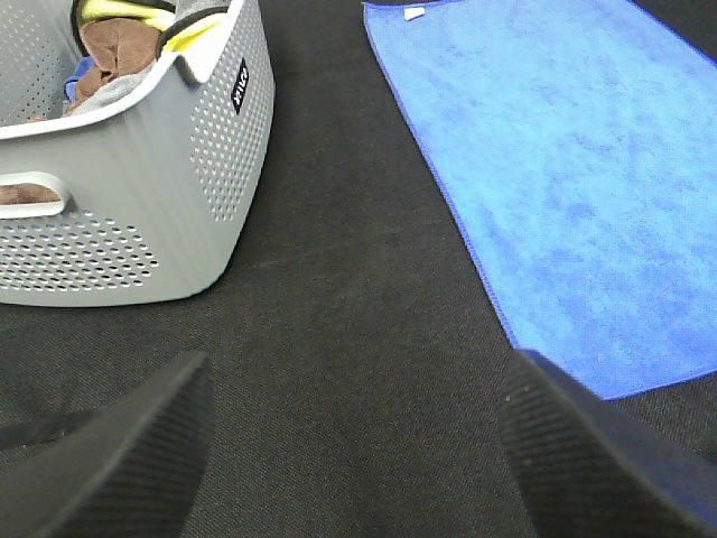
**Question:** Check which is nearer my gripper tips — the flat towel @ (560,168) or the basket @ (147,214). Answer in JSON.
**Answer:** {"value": "basket"}

